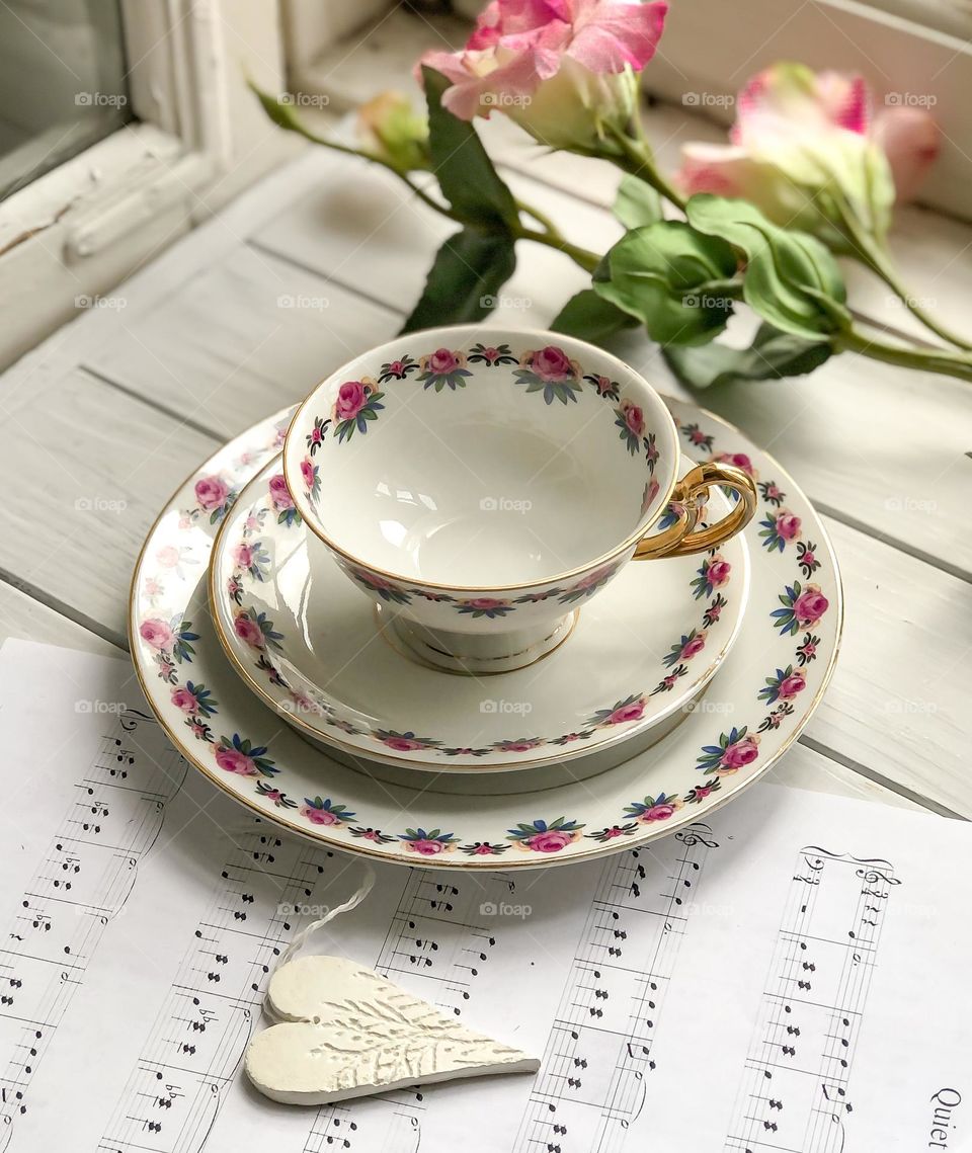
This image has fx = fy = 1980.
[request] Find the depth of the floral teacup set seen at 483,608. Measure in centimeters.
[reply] It's 48.0 cm away.
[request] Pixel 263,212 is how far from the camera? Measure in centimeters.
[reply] Pixel 263,212 sits about 70.1 cm away.
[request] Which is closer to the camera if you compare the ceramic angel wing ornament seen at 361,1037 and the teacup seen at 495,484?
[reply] The ceramic angel wing ornament.
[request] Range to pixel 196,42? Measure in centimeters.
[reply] 66.7 cm from the camera.
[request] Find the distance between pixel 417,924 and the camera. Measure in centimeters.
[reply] It's roughly 49.1 cm from the lens.
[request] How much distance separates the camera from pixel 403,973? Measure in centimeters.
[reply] Looks like 48.2 cm.
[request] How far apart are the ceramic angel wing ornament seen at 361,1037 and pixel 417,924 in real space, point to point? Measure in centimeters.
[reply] Close to 3.5 cm.
